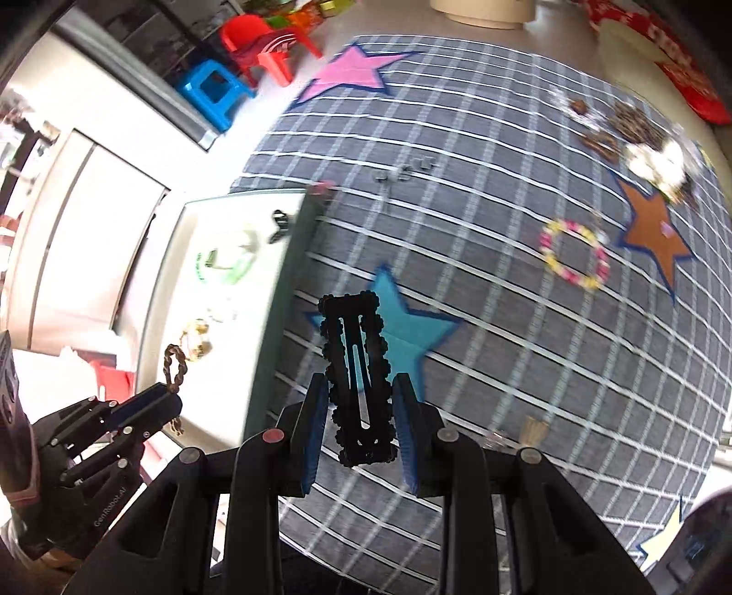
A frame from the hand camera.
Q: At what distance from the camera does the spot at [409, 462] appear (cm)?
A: 7.4
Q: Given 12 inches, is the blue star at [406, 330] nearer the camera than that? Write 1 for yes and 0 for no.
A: 1
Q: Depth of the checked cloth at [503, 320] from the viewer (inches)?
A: 8.1
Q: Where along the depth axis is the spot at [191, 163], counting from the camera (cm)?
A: 122.5
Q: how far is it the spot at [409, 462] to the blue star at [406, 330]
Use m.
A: 0.160
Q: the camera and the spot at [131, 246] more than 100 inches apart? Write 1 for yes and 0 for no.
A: 0
